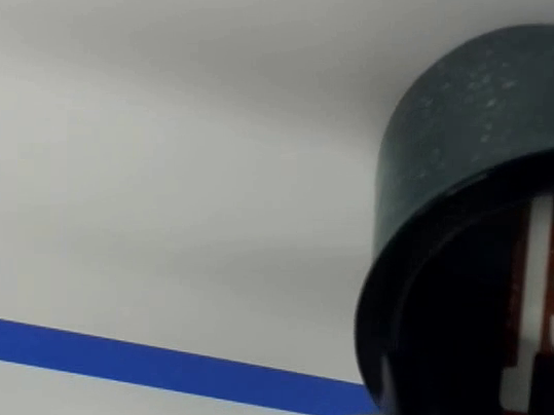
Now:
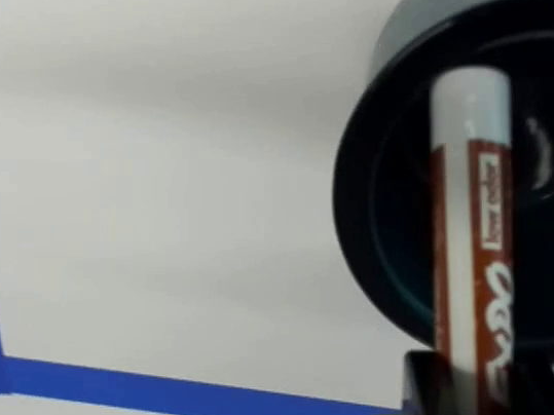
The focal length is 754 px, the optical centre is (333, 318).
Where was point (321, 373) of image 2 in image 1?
[272, 338]
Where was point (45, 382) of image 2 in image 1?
out of view
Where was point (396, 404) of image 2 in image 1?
[356, 377]
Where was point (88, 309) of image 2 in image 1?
out of view
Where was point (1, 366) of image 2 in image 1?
out of view
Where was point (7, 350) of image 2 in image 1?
out of view
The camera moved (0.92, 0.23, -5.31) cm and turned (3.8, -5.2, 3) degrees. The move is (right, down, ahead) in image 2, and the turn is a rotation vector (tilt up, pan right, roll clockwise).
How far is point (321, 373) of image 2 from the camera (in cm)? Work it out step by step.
Same point in image 1: (272, 338)
Lens distortion: small
Corrected for the turn = (272, 338) rotated by (-3.8, 5.2, -3) degrees = (343, 389)
Parallax in x = 343 − 321 = 22 px
Pixels from centre = 343 − 333 = 10 px
Depth = (focal length × move right − pixels from centre × move ahead) / parallax = (754 × 0.92 − 10 × (-5.31)) / 22 = (693.68 − (-53.1)) / 22 = 746.78 / 22 = 33.9 cm
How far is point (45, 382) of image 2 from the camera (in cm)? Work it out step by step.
Same point in image 1: out of view, so can't triangulate
Depth ≈ 36.4 cm
